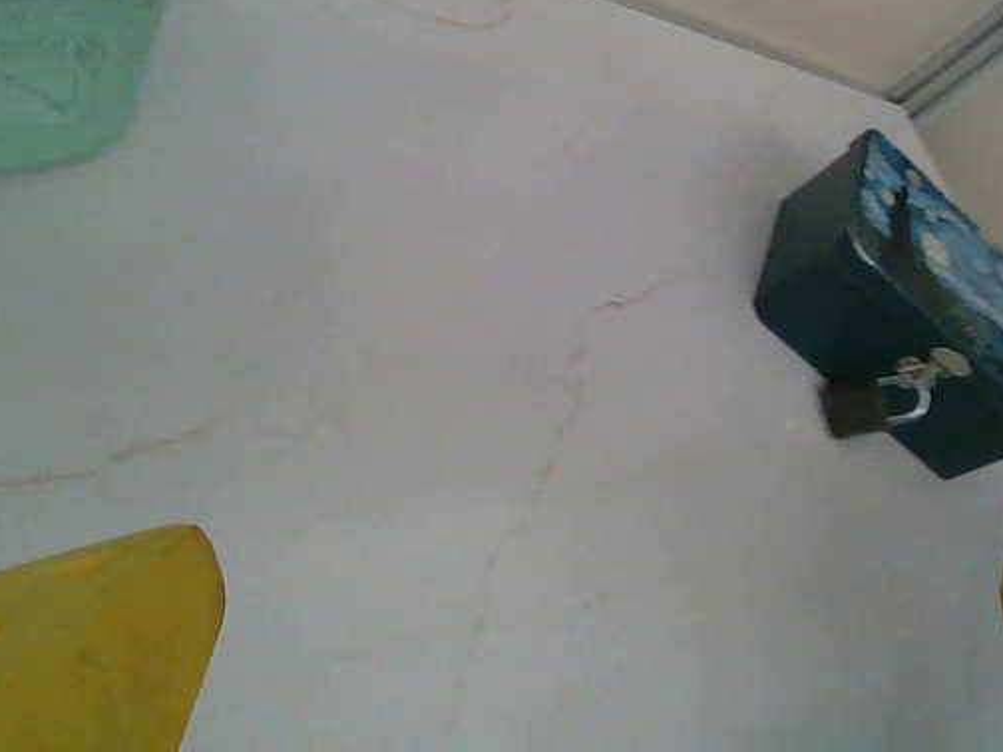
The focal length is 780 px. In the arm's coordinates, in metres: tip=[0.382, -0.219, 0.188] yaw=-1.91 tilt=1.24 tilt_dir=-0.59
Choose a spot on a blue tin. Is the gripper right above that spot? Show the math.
Blue tin: pixel (944, 285)
Going straight down, the gripper lands at: (230, 749)
Gap right in the picture ≈ 0.285 m
Gap up in the picture ≈ 0.230 m
Picture right, in the arm's axes = (cos(yaw), sin(yaw)) = (cos(-1.91), sin(-1.91)) = (-0.333, -0.943)
Picture up, in the arm's axes = (-sin(yaw), cos(yaw)) = (0.943, -0.333)
Move = gap right × picture right + gap up × picture up = 0.285 × (-0.333, -0.943) + 0.230 × (0.943, -0.333) = (0.122, -0.345) m
Target = tip + move = (0.382, -0.219) + (0.122, -0.345) = (0.504, -0.564) m
Distance to move = √(0.122² + (-0.345)²) = 0.366 m
Lined up (within 0.02 m)? 0.366 ≥ 0.02, so no
